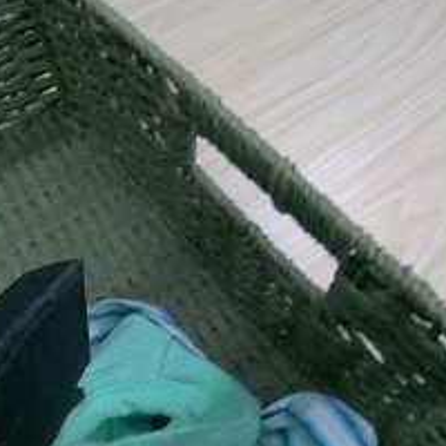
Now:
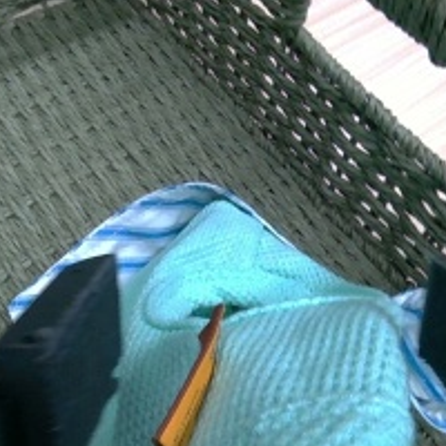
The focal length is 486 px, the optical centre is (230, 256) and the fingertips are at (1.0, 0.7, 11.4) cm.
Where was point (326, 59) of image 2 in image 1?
[214, 191]
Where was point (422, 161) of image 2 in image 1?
[293, 281]
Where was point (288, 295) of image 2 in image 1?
[189, 401]
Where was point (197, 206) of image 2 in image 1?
[117, 317]
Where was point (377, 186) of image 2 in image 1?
[271, 294]
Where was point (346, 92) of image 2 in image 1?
[231, 220]
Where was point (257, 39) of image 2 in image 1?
[165, 167]
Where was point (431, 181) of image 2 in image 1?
[303, 297]
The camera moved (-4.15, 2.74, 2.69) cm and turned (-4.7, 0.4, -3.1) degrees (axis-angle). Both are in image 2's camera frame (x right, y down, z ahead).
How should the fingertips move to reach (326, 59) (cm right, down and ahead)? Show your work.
In image 1: (214, 191)
Lens distortion: small
Without the rotation = (214, 191) rotated by (4.7, -0.4, 3.1) degrees = (215, 149)
Shift in x = 215 - 326 = -111 px
Pixels from centre = 215 - 230 = -15 px
Depth = (focal length * move right - pixels from centre * move ahead) / shift = (486 * (-4.15) - (-15) * 2.69) / (-111) = (-2016.9 - (-40.35)) / (-111) = -1976.55 / (-111) = 17.8 cm
Right of the camera = (x - centre x) * depth / focal length = (326 - 230) * 17.8 / 486 = 3.5 cm
Down from the camera = (y - centre y) * depth / focal length = (59 - 256) * 17.8 / 486 = -7.2 cm
From the fingertips = (right, down, depth) - fingertips = (3.5, -7.2, 17.8) - (1.0, 0.7, 11.4) = (2.5, -7.9, 6.4) cm
If I closed now, would that point be between the fingertips? no
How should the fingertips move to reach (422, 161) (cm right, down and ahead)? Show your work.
In image 1: (293, 281)
Lens distortion: small
Without the rotation = (293, 281) rotated by (4.7, -0.4, 3.1) degrees = (289, 244)
Shift in x = 289 - 422 = -133 px
Pixels from centre = 289 - 230 = 59 px
Depth = (focal length * move right - pixels from centre * move ahead) / shift = (486 * (-4.15) - 59 * 2.69) / (-133) = (-2016.9 - 158.71) / (-133) = -2175.61 / (-133) = 16.4 cm
Right of the camera = (x - centre x) * depth / focal length = (422 - 230) * 16.4 / 486 = 6.5 cm
Down from the camera = (y - centre y) * depth / focal length = (161 - 256) * 16.4 / 486 = -3.2 cm
From the fingertips = (right, down, depth) - fingertips = (6.5, -3.2, 16.4) - (1.0, 0.7, 11.4) = (5.5, -3.9, 5.0) cm
If I closed now, would that point be between the fingertips? no
